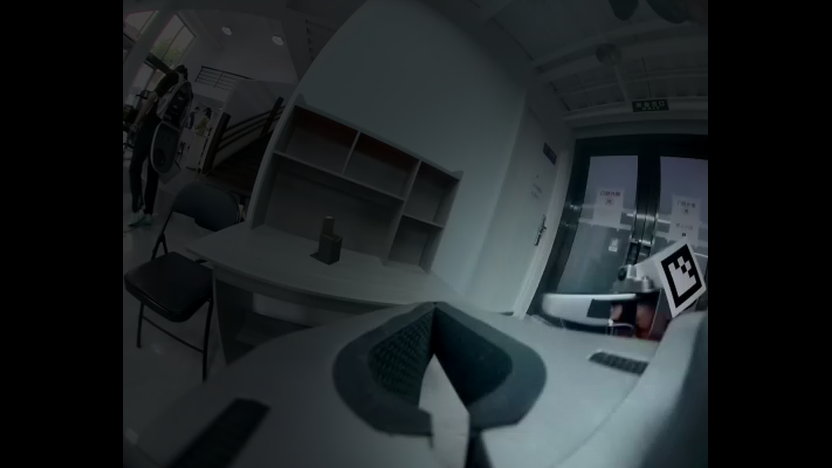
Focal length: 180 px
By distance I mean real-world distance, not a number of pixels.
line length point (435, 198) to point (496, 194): 51 cm.
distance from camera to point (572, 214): 164 cm.
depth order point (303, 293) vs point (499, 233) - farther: Point (499, 233).
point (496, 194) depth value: 119 cm.
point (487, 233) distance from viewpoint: 123 cm.
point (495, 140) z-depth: 109 cm.
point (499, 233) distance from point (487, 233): 16 cm.
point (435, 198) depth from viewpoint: 101 cm.
